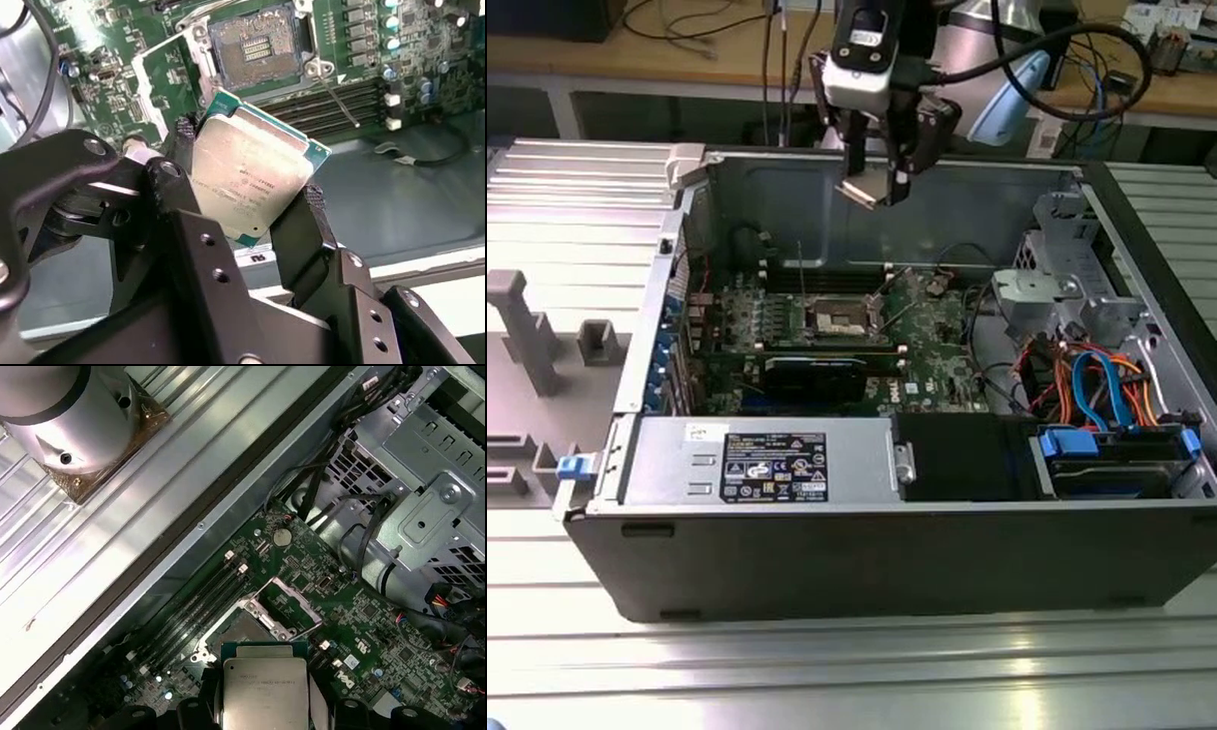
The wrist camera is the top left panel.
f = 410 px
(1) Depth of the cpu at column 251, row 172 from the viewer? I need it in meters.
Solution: 0.145 m
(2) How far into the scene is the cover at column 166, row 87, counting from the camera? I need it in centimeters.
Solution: 31.0 cm
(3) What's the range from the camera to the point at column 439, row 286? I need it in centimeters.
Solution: 21.8 cm
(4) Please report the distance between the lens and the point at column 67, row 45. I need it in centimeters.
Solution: 29.0 cm
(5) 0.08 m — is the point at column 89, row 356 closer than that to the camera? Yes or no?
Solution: Yes
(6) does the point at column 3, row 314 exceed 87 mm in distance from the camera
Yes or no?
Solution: No
